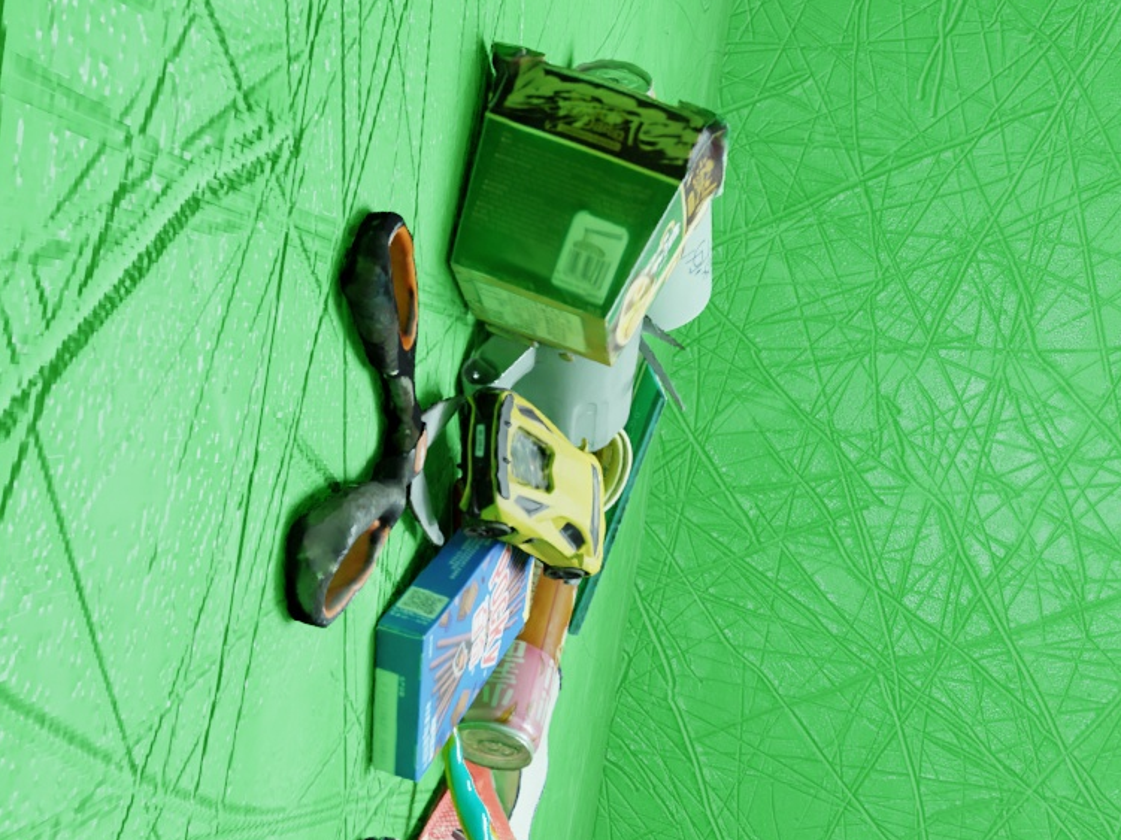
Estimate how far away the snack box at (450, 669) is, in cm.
68.7
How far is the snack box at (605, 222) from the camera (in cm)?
65.3
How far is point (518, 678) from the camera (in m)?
0.846
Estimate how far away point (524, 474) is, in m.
0.662
